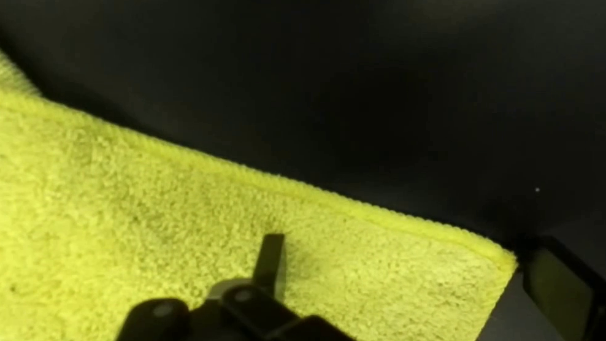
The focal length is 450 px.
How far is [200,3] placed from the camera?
0.144m

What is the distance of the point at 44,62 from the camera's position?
15.2 centimetres

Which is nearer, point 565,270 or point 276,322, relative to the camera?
point 276,322

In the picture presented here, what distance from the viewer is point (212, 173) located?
0.519ft

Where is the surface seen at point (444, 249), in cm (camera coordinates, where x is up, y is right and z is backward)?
(-2.8, 5.0, -15.7)

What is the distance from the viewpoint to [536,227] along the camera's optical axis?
0.516 feet

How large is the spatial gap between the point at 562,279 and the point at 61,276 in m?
0.173

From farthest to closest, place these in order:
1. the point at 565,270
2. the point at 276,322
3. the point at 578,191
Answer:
1. the point at 578,191
2. the point at 565,270
3. the point at 276,322

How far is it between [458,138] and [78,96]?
5.03 inches

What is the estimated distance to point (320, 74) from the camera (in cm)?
14.8

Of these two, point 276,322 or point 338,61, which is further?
point 338,61

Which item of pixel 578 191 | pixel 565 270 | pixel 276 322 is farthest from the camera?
pixel 578 191

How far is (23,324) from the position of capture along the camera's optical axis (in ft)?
0.573

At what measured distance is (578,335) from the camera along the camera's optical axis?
12.4cm

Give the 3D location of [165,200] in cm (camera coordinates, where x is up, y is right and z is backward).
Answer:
(-1.1, -4.9, -16.2)

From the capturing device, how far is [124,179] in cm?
16.2

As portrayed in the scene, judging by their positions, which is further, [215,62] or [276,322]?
[215,62]

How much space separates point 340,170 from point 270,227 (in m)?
0.032

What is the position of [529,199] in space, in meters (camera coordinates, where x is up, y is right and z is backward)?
(-0.010, 0.080, -0.155)

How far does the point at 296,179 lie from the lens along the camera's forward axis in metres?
0.156

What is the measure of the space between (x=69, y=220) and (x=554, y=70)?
176 mm

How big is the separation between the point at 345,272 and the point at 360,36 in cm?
8.2

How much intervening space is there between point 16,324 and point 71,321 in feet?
0.072
